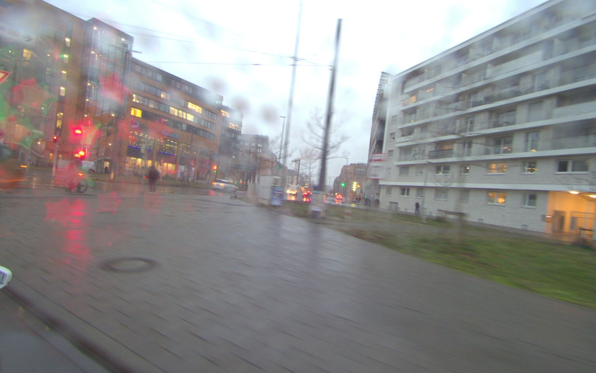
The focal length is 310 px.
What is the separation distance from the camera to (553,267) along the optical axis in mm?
8627

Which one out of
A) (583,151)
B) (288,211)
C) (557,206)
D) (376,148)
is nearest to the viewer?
(288,211)

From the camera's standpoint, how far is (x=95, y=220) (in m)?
7.60

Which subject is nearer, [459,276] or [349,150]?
[459,276]

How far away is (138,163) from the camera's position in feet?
246

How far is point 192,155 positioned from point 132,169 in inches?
1749

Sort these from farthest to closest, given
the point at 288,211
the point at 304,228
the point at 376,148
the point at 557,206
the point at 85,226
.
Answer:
1. the point at 376,148
2. the point at 557,206
3. the point at 288,211
4. the point at 304,228
5. the point at 85,226

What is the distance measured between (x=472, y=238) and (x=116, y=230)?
535 inches

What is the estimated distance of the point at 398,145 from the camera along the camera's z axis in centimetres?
4735

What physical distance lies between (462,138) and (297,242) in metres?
6.20

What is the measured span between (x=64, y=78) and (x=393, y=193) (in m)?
45.2

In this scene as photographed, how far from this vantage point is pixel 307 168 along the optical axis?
35.1m

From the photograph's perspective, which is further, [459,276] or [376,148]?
[376,148]

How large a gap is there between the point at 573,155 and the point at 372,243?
28.1 meters

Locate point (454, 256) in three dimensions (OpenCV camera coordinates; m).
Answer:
(4.21, 1.61, 8.31)

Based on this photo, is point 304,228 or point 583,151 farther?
point 583,151

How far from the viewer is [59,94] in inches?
426

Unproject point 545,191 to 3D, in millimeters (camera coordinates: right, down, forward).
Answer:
(22931, -313, 28477)

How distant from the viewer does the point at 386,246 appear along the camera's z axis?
8.61m

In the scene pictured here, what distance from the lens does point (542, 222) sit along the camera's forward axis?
93.6ft

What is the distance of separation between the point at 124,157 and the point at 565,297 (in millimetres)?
81138

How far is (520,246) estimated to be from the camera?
499 inches

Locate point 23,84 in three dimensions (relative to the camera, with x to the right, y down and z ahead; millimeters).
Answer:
(-9145, -3529, 10156)
